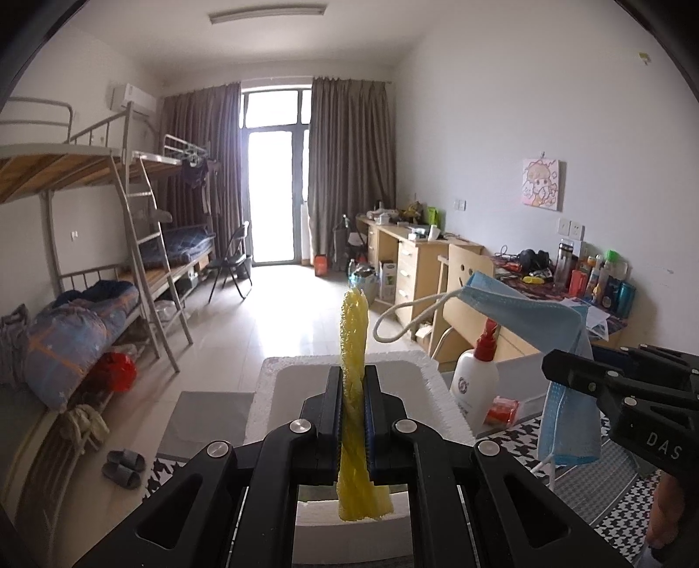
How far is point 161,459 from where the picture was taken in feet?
0.875

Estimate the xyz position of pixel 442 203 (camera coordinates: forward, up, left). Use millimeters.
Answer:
(2308, 947, -856)

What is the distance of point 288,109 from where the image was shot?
2.902 m

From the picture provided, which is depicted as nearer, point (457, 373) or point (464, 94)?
point (457, 373)

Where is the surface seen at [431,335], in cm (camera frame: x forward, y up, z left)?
(160.9, -19.0, -49.8)

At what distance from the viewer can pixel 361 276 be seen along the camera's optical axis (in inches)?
99.58

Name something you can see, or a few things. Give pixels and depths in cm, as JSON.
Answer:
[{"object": "white box", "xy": [302, 376], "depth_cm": 25.7}]

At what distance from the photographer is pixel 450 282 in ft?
4.224

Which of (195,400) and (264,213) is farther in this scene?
(264,213)

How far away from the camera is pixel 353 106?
2900mm

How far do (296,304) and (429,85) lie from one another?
106.52 inches

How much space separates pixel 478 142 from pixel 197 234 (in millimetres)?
3142

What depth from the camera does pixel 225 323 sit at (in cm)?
213.4

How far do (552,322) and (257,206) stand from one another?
12.332 ft

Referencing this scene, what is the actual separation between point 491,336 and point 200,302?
283.6 cm

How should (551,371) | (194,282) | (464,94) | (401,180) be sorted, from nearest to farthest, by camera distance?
(551,371), (464,94), (194,282), (401,180)

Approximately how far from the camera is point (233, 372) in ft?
5.175

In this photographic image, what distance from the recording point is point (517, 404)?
0.363 metres
